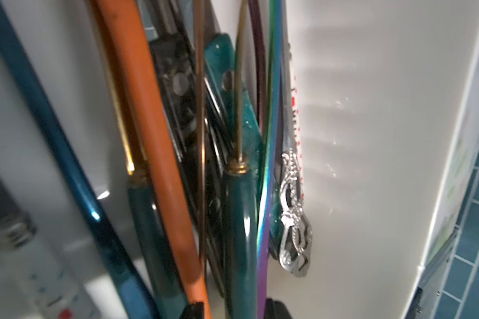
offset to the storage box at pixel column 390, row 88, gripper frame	0.059 m to the right, 0.054 m up and 0.045 m forward
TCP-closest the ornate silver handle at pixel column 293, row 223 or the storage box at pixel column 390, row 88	ornate silver handle
